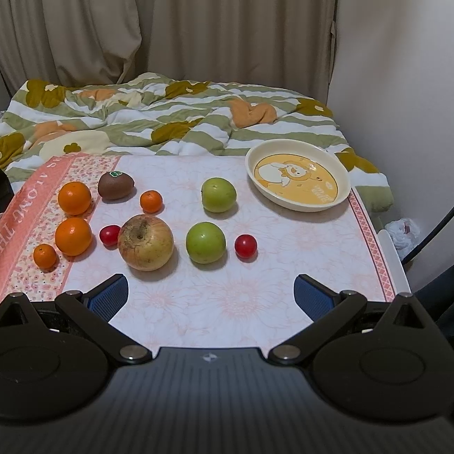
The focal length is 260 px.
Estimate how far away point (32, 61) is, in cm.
115.7
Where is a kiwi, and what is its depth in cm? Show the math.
Pixel: (115, 185)
Endpoints: (116, 170), (116, 199)
Apparent size = 199 - 170 = 29 px
Physical size ≈ 4.8 cm
Depth = focal length * physical size / apparent size = 260 * 4.8 / 29 = 43.0 cm
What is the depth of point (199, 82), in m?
1.349
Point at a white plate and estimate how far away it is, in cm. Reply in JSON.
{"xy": [266, 148], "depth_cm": 50.2}
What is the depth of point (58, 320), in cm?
7.9
